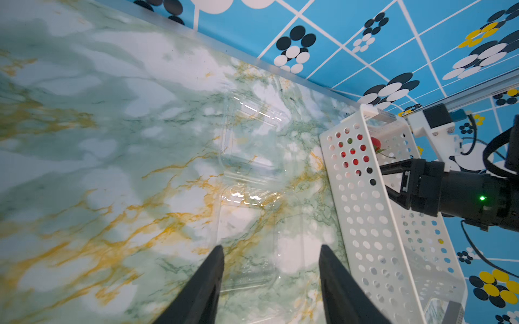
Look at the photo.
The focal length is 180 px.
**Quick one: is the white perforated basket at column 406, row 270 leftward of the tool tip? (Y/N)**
N

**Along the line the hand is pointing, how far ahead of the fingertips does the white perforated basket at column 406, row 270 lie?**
64 millimeters

